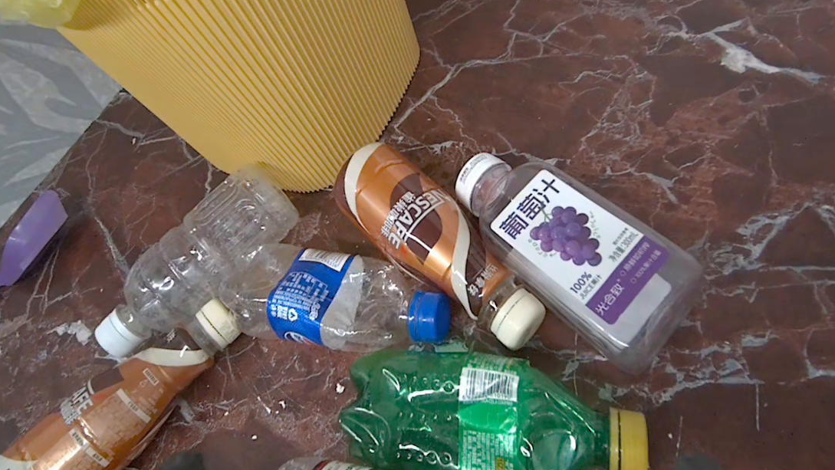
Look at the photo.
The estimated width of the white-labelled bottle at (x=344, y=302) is 60 mm.
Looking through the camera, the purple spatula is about 517 mm away.
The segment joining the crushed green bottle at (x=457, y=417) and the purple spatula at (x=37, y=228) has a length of 477 mm.
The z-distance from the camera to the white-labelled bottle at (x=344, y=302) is 343 mm.
